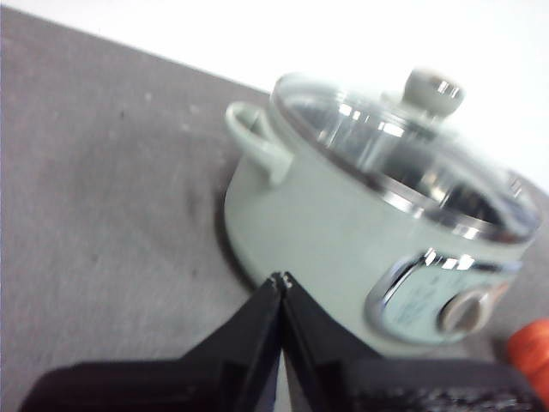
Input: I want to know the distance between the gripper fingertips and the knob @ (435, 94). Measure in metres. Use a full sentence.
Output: Right now, the knob @ (435, 94) is 0.227m from the gripper tips.
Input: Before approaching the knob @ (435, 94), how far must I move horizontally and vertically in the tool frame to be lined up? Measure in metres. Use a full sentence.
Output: In the gripper frame, pointing the fingers straight at the knob @ (435, 94) calls for a shift of 0.116m to the right and 0.047m up.
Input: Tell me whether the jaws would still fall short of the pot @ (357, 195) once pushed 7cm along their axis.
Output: Yes.
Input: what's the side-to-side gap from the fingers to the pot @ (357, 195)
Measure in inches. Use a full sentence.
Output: The arm's lateral step to align the jaws with the pot @ (357, 195) is 1.8in to the right.
